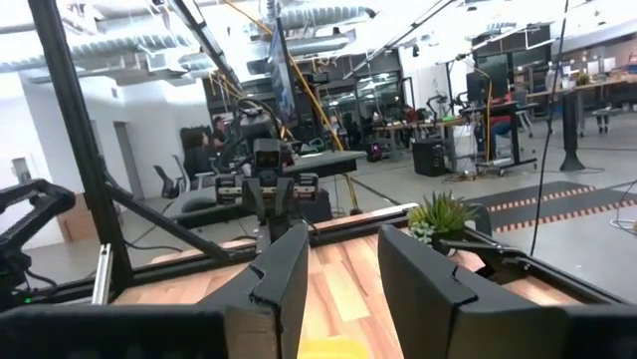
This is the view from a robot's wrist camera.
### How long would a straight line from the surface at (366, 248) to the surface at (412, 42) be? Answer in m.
My estimate is 5.58 m.

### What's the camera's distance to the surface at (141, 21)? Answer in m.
Somewhere near 4.09 m.

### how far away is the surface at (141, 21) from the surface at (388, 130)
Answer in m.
~3.97 m

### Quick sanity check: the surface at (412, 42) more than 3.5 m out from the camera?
Yes.

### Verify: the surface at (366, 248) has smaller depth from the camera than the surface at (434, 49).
Yes.

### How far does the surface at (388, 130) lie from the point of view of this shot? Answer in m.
The surface at (388, 130) sits about 5.56 m away.

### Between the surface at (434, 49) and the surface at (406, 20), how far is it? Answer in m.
It's about 0.68 m.

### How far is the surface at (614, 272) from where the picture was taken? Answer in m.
It's about 1.82 m away.

